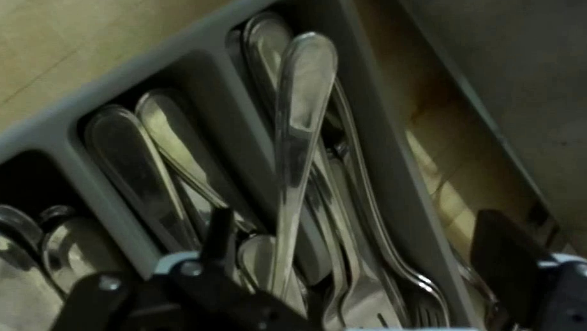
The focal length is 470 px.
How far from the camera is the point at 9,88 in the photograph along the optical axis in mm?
172

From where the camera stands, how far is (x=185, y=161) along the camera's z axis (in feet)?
0.647

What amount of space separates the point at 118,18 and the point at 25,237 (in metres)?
0.093

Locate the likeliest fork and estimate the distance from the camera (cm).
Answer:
(366, 301), 24.7 cm

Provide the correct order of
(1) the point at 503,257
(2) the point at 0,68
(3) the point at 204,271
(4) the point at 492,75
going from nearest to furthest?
(3) the point at 204,271
(1) the point at 503,257
(2) the point at 0,68
(4) the point at 492,75

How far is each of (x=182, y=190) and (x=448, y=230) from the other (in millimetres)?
185

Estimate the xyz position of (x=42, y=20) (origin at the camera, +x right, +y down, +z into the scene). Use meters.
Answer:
(-0.096, -0.055, 0.174)

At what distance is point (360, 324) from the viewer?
0.814 feet

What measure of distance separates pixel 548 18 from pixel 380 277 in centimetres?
14.5

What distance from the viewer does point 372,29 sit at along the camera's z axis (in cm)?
24.6

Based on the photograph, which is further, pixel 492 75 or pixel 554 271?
pixel 492 75

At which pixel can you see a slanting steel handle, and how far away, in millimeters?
(307,72), 173 millimeters

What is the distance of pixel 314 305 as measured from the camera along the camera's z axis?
23.3cm

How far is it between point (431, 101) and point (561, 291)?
185mm

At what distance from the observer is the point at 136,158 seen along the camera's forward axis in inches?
7.23

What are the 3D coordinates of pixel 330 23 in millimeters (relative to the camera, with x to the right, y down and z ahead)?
(15, -58, 196)

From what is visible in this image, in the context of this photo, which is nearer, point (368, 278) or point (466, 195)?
point (368, 278)

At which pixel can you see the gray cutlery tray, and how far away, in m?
[53, 123], 0.143 m

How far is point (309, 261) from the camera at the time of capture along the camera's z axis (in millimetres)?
224

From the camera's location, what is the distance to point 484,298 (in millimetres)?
336
